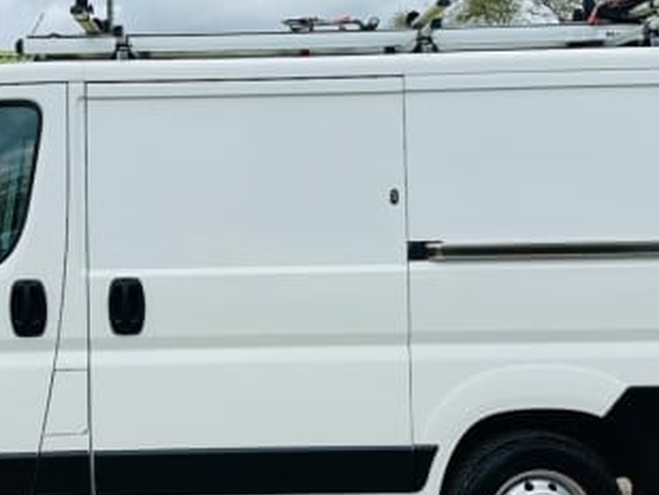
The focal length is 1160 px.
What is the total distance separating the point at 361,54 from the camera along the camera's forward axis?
4855 millimetres

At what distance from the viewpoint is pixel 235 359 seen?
181 inches

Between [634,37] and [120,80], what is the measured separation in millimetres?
2161

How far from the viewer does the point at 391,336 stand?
4649 mm

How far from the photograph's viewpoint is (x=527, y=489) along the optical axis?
4.81 meters

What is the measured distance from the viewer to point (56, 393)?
4.52 metres

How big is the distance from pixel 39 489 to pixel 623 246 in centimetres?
252

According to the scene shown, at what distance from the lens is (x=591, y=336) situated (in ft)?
15.6

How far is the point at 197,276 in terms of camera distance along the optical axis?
454cm

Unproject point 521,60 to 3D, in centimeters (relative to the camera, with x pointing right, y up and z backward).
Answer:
(76, 75, -472)

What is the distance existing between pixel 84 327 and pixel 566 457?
2.00 meters

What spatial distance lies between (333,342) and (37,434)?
1.23m

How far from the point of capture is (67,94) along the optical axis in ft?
15.0

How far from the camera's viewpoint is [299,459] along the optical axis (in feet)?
15.3

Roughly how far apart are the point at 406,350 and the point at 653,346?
994 mm

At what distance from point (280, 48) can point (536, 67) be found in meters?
1.04

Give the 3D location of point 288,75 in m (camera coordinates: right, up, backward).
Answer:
(-0.17, 0.69, -4.64)

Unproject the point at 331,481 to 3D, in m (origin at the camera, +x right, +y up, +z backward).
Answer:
(0.00, -0.94, -4.70)
